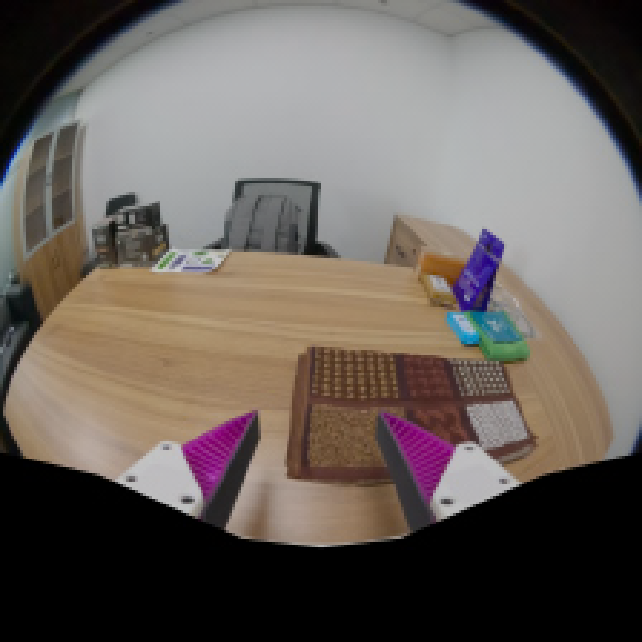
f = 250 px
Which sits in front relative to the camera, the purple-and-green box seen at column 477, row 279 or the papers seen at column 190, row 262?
The purple-and-green box.
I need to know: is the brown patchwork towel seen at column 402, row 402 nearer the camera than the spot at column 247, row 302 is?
Yes.
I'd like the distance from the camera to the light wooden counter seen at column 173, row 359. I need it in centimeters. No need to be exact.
33 cm.
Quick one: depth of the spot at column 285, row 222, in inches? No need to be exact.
39 in.
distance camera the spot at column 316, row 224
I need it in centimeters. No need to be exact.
111 cm.
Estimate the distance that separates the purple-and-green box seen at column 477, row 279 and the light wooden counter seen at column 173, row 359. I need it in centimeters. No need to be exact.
62 cm.
